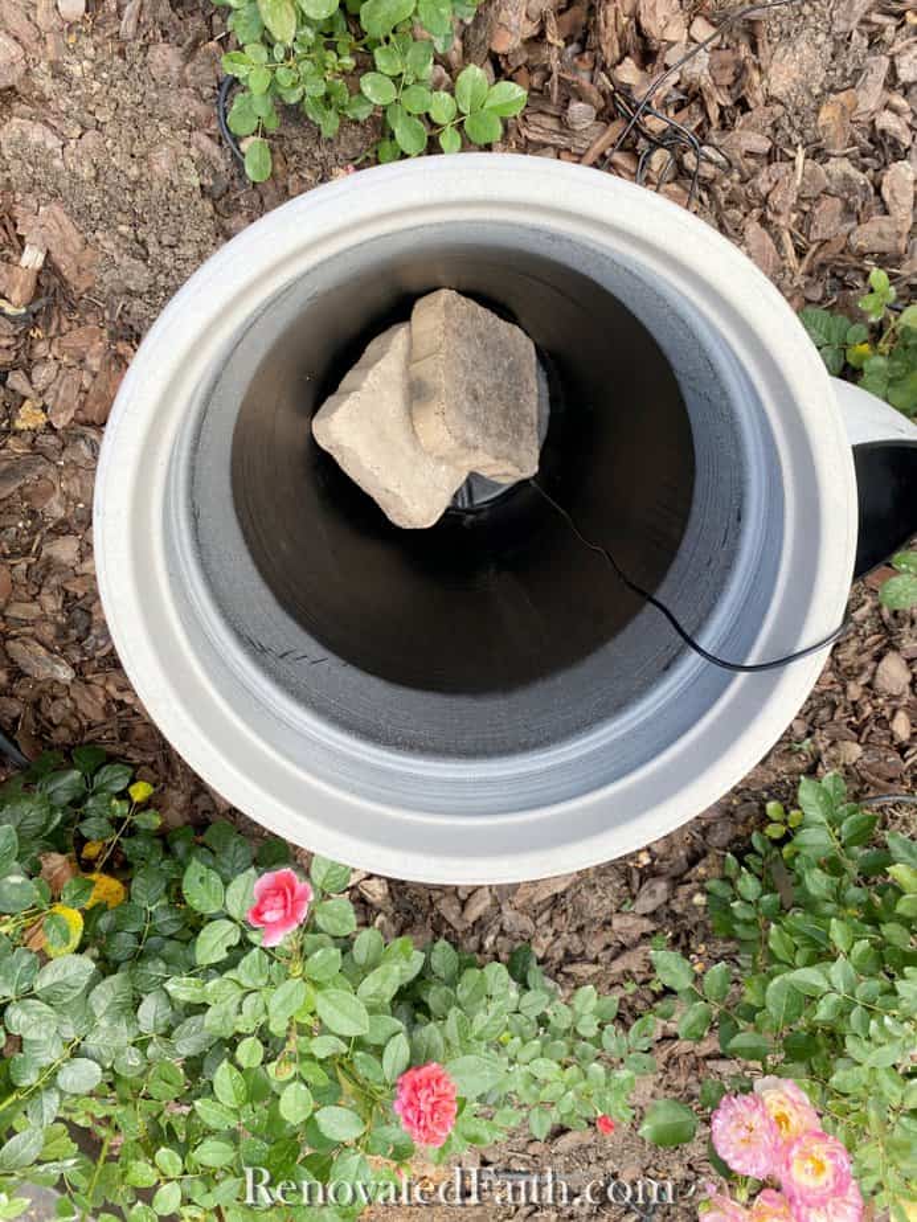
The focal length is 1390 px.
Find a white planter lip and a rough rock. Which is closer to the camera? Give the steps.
White planter lip: pixel (228, 725), depth ≈ 87.5 cm
Rough rock: pixel (387, 437), depth ≈ 99.2 cm
Depths: 87.5 < 99.2
Closer to the camera: white planter lip
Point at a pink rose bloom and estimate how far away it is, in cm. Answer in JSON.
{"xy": [426, 1103], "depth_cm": 91.6}
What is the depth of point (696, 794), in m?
0.870
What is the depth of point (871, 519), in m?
0.963
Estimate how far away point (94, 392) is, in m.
1.167
